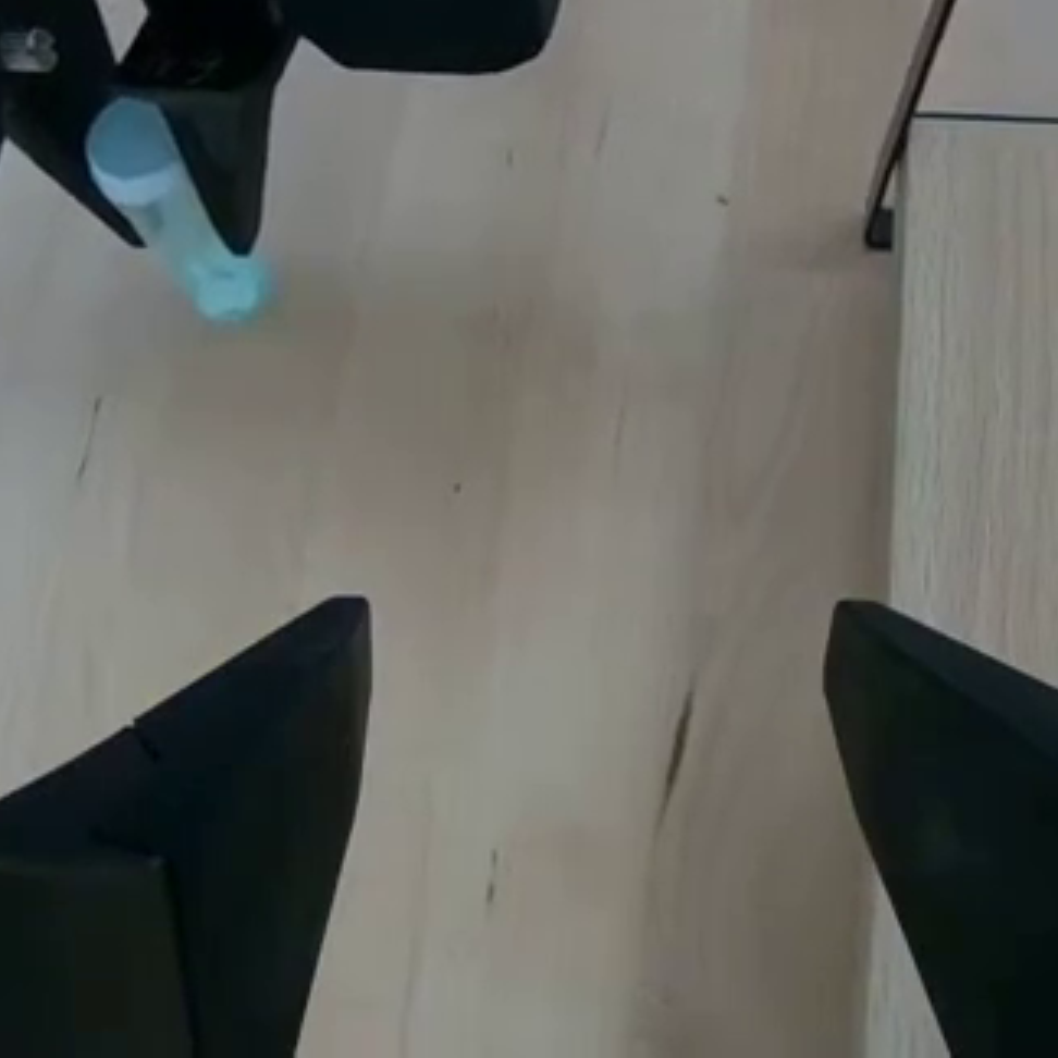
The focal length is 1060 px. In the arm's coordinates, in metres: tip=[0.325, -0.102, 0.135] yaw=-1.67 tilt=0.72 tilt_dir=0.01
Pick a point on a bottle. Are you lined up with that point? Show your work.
Bottle: pixel (174, 204)
Spot straight below the gripper: (609, 788)
Gap right in the image ≈ -0.090 m
Gap up in the image ≈ 0.120 m
Image right, in the arm's axes = (cos(yaw), sin(yaw)) = (cos(-1.67), sin(-1.67)) = (-0.099, -0.995)
Image up, in the arm's axes = (-sin(yaw), cos(yaw)) = (0.995, -0.099)
Move = gap right × image right + gap up × image up = -0.090 × (-0.099, -0.995) + 0.120 × (0.995, -0.099) = (0.128, 0.078) m
Goal = tip + move = (0.325, -0.102) + (0.128, 0.078) = (0.453, -0.024) m
Distance to move = √(0.128² + 0.078²) = 0.150 m
Lined up (within 0.02 m)? 0.150 ≥ 0.02, so no
